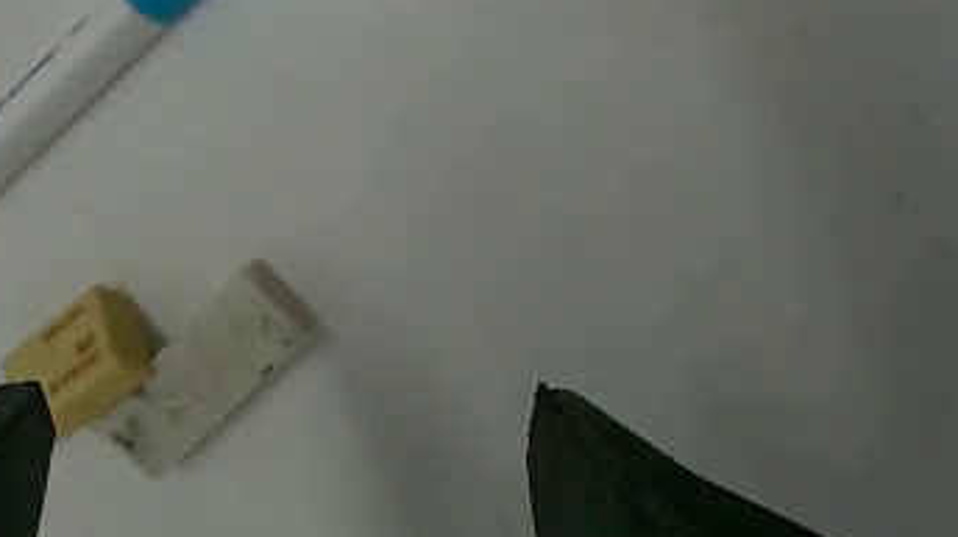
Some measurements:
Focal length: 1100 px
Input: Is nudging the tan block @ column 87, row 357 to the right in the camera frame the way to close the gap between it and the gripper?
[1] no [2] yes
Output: 2
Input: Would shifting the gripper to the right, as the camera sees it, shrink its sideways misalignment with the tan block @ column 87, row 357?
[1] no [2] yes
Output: 1
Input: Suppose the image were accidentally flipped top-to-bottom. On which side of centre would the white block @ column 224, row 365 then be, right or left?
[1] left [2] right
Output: 1
